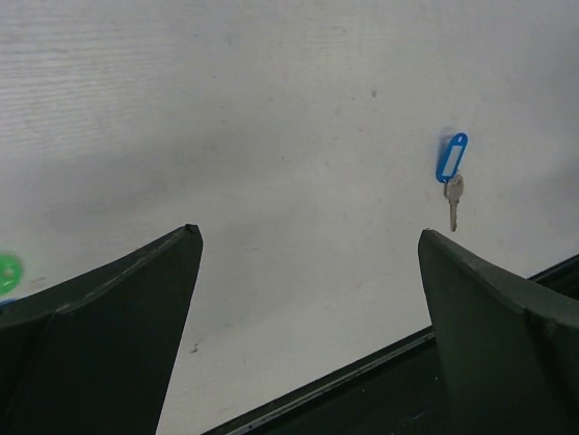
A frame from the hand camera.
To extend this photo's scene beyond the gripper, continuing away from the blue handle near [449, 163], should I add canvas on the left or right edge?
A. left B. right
A. left
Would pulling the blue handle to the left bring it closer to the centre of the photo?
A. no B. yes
B. yes
